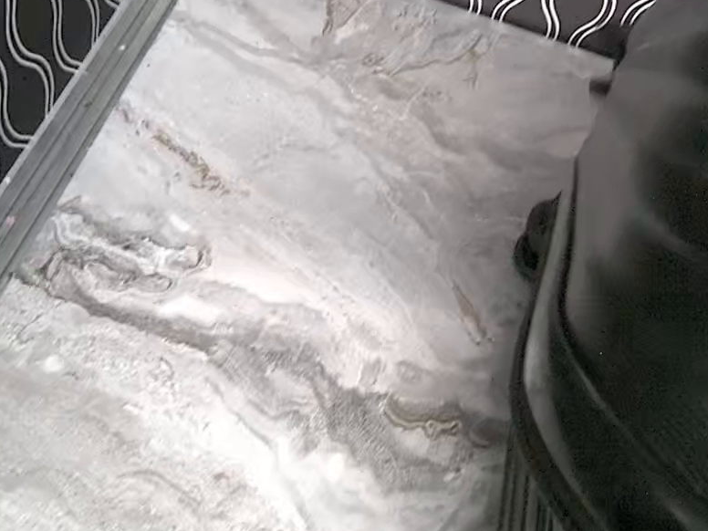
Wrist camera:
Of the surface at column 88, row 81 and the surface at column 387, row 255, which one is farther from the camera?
The surface at column 88, row 81.
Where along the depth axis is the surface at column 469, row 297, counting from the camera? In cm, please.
43.6 cm.
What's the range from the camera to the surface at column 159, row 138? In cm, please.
48.5 cm.
